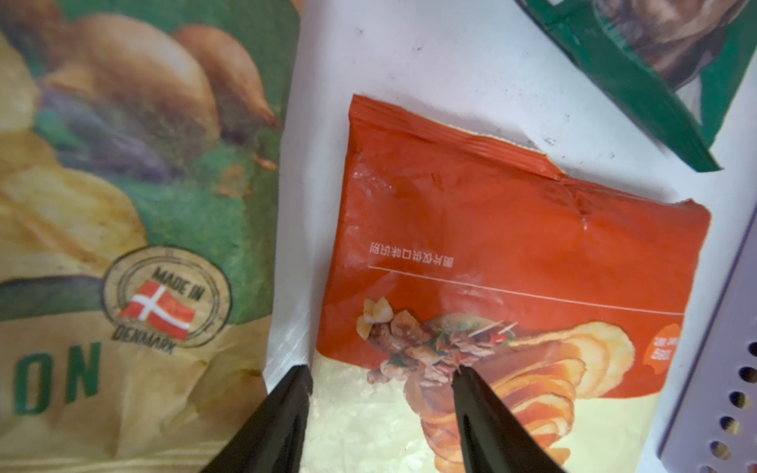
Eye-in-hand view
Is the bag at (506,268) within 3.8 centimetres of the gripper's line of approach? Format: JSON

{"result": false}

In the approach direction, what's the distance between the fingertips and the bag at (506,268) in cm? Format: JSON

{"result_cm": 2.5}

